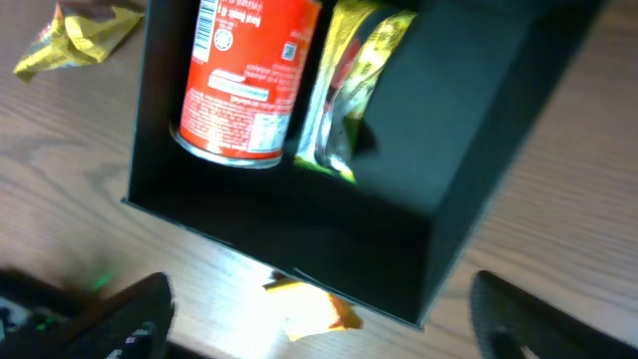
Work out how far left or right the yellow-green snack packet at (369, 25) is from the claw. (Unit: mm) No need to be exact. Number only. Positive means left. -29
How much up-down offset separates the yellow-green snack packet at (369, 25) from the TCP's approach line in the tool frame in mm? No need to be exact. Number only. Count up as positive. 74
how much to nudge the hand left or right for the yellow wrapper at (87, 29)
(Unit: mm) No need to be exact. Number only. Count left as positive. 155
Sideways adjustment for the can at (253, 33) in mm? No need to be exact. Number only. Use signs: + is left. 33
